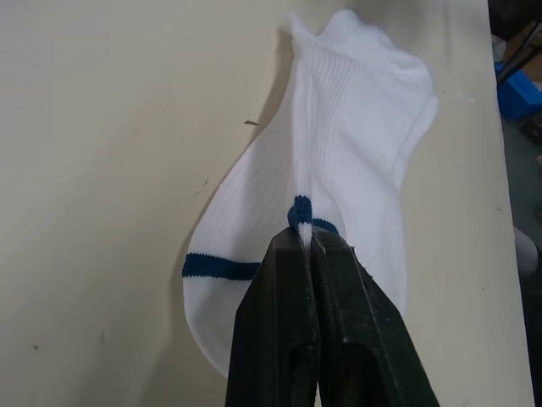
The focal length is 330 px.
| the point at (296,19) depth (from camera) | 224 millimeters |
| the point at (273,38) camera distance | 225 millimeters |
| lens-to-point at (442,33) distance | 309 millimeters |
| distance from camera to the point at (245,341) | 61 millimeters |
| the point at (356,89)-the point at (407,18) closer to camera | the point at (356,89) |
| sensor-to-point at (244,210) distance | 131 millimeters |
